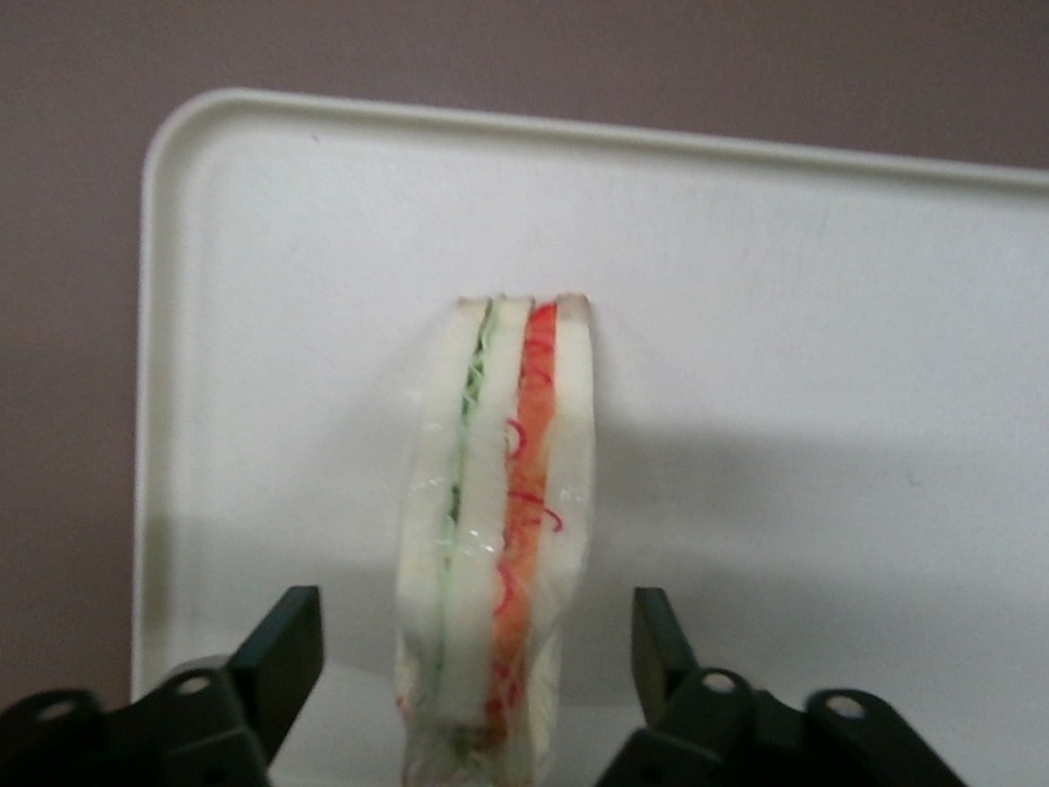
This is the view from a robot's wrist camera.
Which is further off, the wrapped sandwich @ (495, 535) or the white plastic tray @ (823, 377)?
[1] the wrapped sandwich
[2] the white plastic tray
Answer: [2]
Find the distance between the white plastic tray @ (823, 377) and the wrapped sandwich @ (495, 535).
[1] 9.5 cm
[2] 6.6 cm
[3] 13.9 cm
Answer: [3]
